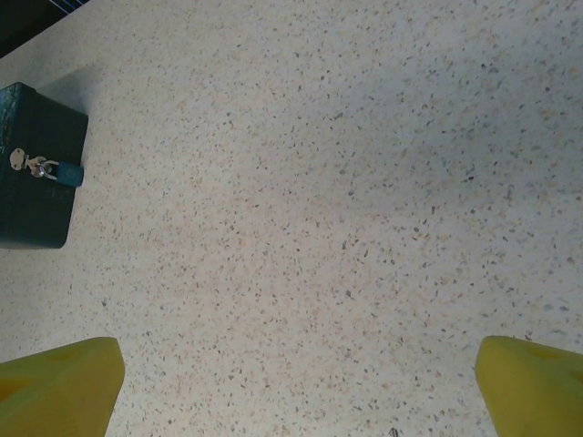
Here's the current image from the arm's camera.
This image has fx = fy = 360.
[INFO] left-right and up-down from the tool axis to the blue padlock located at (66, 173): left 25.9 centimeters; down 5.5 centimeters
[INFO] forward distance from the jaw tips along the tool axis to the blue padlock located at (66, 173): 31.3 centimeters
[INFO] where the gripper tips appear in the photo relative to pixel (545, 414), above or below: above
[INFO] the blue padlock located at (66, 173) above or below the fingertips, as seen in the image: above
